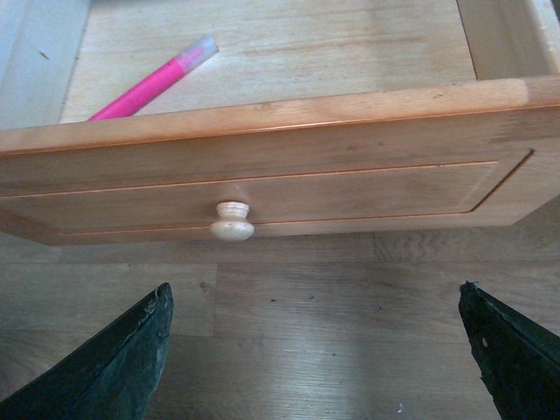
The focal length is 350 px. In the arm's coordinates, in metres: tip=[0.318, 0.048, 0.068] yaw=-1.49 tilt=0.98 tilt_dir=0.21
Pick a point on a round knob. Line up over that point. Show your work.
Round knob: at (232, 221)
Going straight down, the gripper lands at: (340, 360)
Error right in the image: about -0.048 m
Error up in the image: about 0.055 m
Image right, in the arm's axes = (cos(yaw), sin(yaw)) = (cos(-1.49), sin(-1.49)) = (0.081, -0.997)
Image up, in the arm's axes = (-sin(yaw), cos(yaw)) = (0.997, 0.081)
Move = error right * image right + error up * image up = -0.048 * (0.081, -0.997) + 0.055 * (0.997, 0.081) = (0.051, 0.052) m
New position = tip + move = (0.318, 0.048) + (0.051, 0.052) = (0.369, 0.100) m
Distance to move = sqrt(0.051^2 + 0.052^2) = 0.073 m
Lined up already (within 0.02 m)? 0.073 >= 0.02, so no
